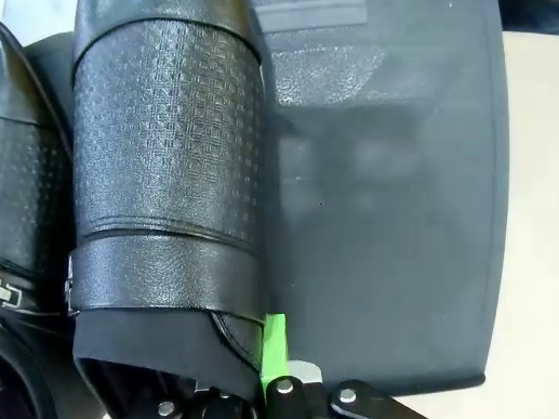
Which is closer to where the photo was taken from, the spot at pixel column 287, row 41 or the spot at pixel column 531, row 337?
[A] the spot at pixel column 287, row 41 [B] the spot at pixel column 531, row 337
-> A
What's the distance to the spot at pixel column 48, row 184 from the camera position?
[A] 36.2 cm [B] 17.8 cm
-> B
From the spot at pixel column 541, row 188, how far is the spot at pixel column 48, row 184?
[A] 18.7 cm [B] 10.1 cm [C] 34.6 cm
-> C
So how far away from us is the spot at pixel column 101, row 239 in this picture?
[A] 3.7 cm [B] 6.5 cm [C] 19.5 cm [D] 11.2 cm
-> D
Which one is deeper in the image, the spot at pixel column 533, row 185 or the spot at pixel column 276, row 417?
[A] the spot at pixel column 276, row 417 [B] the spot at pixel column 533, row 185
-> B
